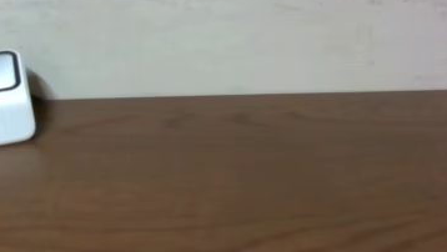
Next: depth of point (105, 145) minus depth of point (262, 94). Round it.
roughly -6 inches
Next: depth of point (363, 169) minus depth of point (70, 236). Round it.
roughly 5 inches
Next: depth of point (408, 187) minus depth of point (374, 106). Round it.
roughly -7 inches
